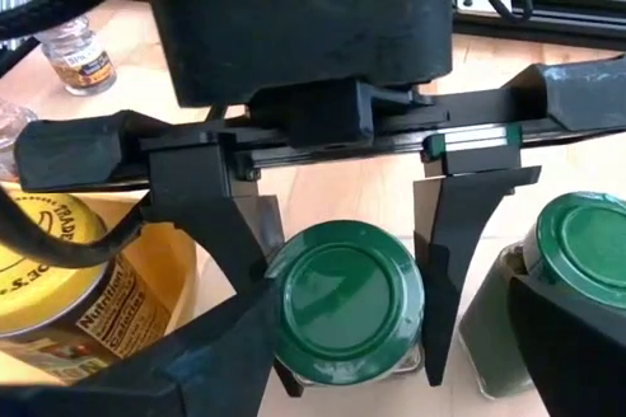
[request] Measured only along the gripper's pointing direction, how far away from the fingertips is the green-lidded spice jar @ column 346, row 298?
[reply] about 9mm
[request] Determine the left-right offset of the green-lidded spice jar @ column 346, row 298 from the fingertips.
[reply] left 12mm
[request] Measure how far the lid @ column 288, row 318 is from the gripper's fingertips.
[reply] about 30mm
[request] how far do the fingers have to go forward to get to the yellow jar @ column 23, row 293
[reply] about 12mm
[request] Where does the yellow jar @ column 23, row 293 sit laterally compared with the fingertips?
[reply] left 109mm
